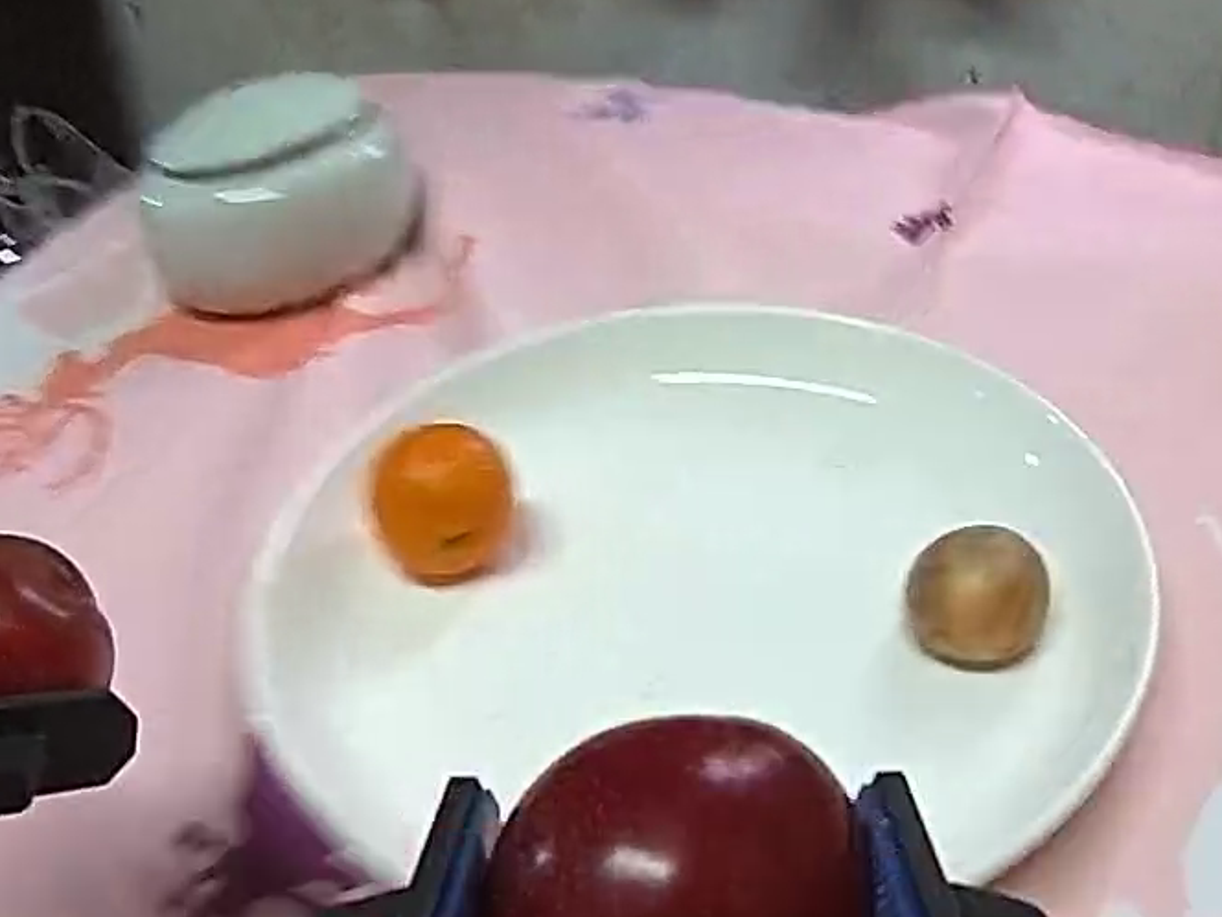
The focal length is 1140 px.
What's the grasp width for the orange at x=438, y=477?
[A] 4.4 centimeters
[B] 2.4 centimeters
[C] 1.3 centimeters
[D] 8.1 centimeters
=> A
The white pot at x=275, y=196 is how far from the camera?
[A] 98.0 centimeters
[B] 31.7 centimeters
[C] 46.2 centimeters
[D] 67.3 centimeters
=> C
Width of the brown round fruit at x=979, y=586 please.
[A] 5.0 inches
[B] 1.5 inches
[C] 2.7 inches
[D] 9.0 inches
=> B
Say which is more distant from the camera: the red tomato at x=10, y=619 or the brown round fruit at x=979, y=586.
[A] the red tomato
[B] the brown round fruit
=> B
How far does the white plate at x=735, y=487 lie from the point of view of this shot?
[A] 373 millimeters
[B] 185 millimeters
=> A
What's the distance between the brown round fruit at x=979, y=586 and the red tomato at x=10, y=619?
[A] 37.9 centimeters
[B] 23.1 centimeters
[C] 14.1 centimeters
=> B
